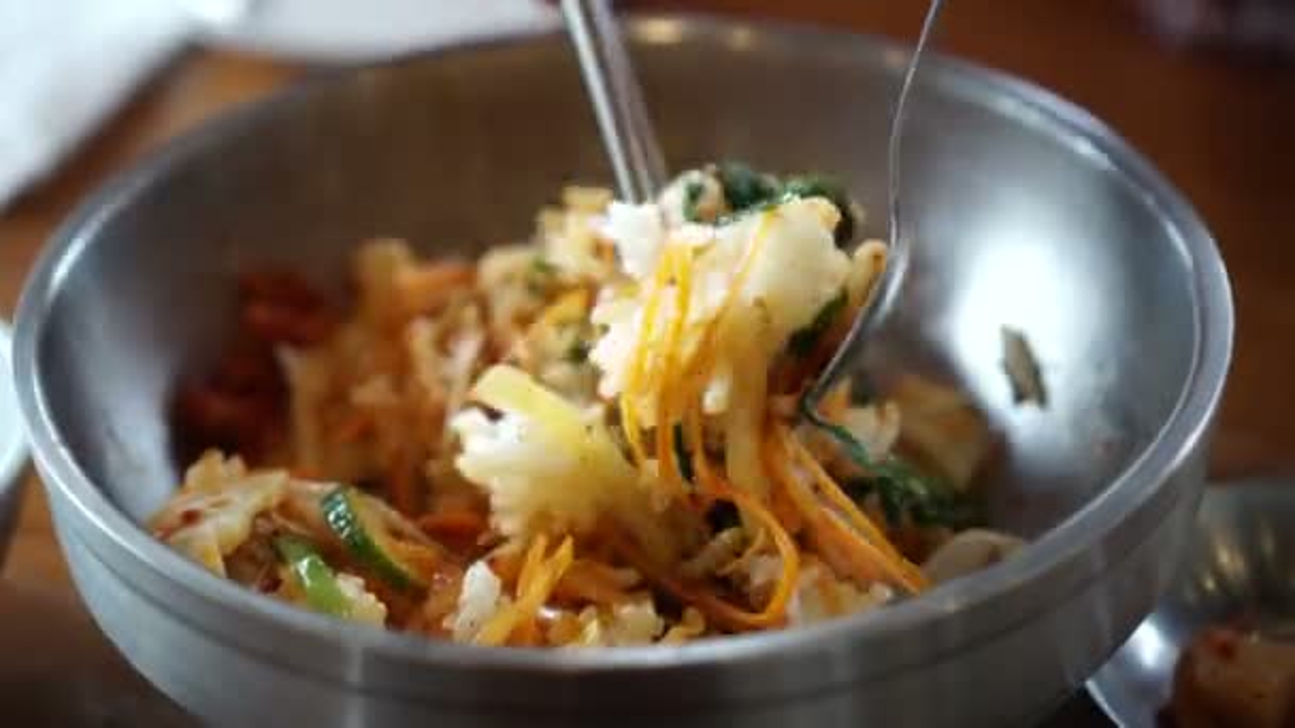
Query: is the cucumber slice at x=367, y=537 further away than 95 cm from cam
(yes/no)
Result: no
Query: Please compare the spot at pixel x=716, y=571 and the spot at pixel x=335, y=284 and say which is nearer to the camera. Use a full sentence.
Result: In the depth comparison of the spot at pixel x=716, y=571 and the spot at pixel x=335, y=284, the closer one is the spot at pixel x=716, y=571.
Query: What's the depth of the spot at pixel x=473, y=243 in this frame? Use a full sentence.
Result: The distance between the camera and the spot at pixel x=473, y=243 comes out to 57.8 cm.
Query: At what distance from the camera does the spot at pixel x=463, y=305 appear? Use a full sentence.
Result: The distance between the lens and the spot at pixel x=463, y=305 is 53.8 cm.
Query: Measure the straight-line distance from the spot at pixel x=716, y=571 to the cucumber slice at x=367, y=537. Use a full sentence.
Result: The 3D distance between the spot at pixel x=716, y=571 and the cucumber slice at x=367, y=537 comes to 5.7 cm.
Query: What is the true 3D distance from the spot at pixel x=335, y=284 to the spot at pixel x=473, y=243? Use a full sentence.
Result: A straight line from the spot at pixel x=335, y=284 to the spot at pixel x=473, y=243 would be 3.1 cm long.
